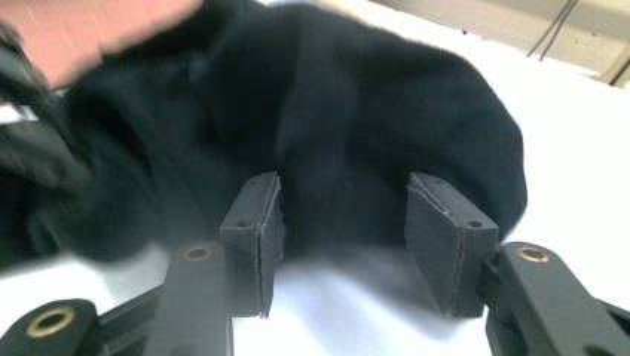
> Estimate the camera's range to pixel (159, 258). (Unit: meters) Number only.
0.167
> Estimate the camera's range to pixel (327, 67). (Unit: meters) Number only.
0.091
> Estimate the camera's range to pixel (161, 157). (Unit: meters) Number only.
0.117
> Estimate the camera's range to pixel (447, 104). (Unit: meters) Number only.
0.094
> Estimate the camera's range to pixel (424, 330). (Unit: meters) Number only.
0.144
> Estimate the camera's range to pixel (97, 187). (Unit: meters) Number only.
0.137
